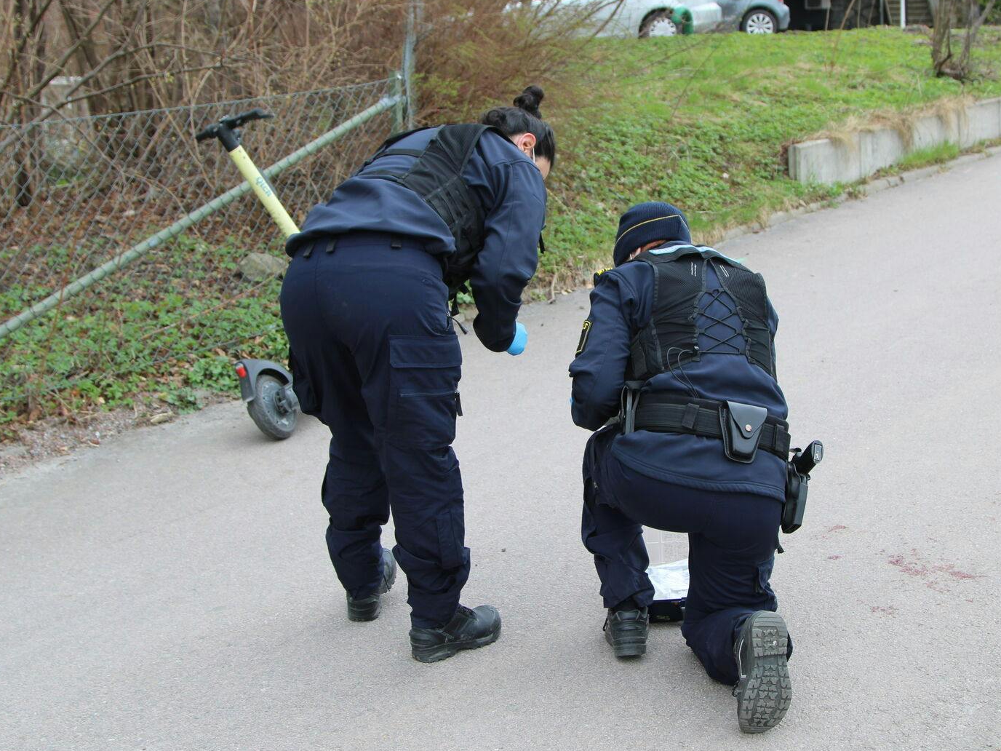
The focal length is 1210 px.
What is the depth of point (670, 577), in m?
4.26
